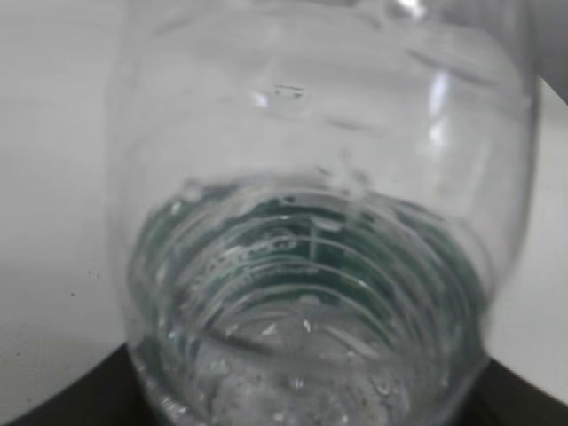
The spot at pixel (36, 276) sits 0.17 m from the camera.
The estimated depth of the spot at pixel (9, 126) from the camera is 0.25 m.
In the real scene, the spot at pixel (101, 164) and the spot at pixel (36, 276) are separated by 0.08 m, point to point.
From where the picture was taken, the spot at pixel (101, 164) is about 0.23 m away.
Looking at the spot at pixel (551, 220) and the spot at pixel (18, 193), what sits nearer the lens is the spot at pixel (18, 193).
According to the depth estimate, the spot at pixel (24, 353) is 0.15 m from the camera.
